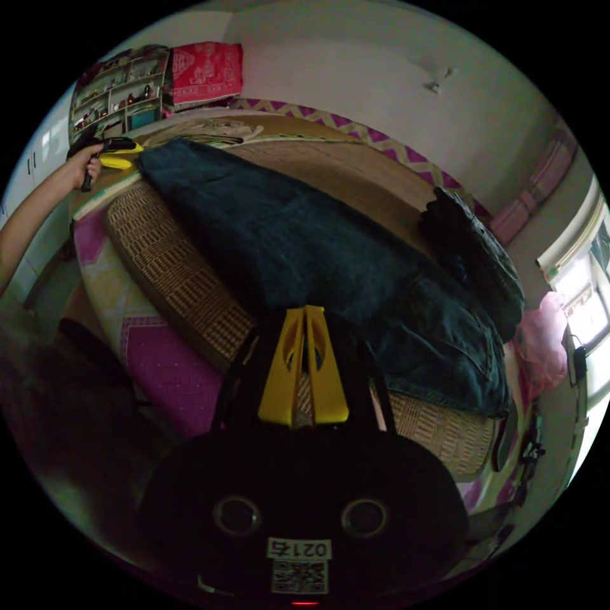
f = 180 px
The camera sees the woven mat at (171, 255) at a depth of 9.8 in.
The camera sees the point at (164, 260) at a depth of 9.5 in.
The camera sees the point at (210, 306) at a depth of 9.2 in.
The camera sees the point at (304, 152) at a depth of 24.5 in.
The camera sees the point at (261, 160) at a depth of 18.9 in.
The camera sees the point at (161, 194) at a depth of 12.0 in.
